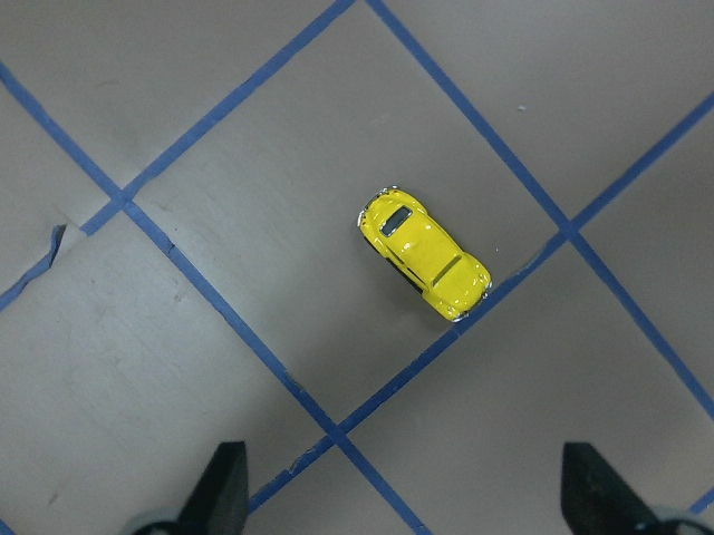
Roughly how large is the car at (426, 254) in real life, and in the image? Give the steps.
True size ≈ 10.8 cm
Endpoints: (371, 199), (476, 304)
Size in the image = sqrt((476 - 371)^2 + (304 - 199)^2) = 148 px
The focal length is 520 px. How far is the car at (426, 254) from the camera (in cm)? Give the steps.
Depth = focal length * true size / size in the image = 520 * 10.8 / 148 = 37.9 cm
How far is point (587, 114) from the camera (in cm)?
39.4
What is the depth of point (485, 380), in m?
0.405
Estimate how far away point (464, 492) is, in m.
0.411
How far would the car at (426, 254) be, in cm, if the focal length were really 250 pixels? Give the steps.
Depth = focal length * true size / size in the image = 250 * 10.8 / 148 = 18.2 cm
